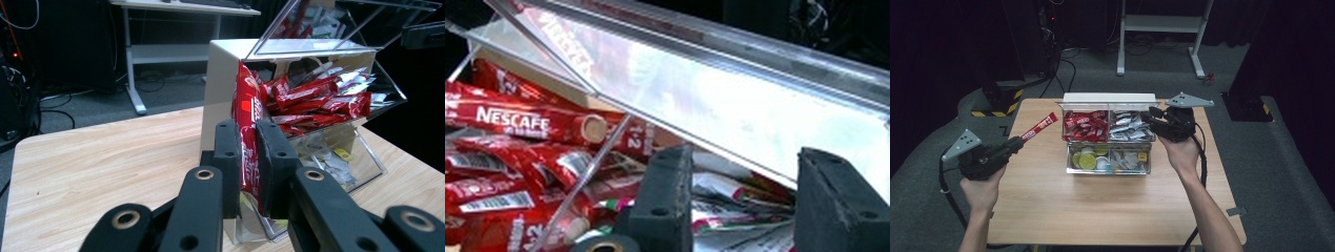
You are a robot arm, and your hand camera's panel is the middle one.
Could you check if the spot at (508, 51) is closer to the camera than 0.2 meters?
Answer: nope
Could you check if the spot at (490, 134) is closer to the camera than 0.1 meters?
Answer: nope
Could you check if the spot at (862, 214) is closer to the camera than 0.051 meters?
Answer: nope
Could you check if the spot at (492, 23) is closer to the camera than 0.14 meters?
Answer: nope
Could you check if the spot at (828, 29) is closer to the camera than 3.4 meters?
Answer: yep
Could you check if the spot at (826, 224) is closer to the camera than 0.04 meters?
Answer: nope
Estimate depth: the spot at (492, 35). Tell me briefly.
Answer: Close to 0.260 meters.
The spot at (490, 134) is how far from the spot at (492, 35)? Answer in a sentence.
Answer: That's roughly 0.057 meters.
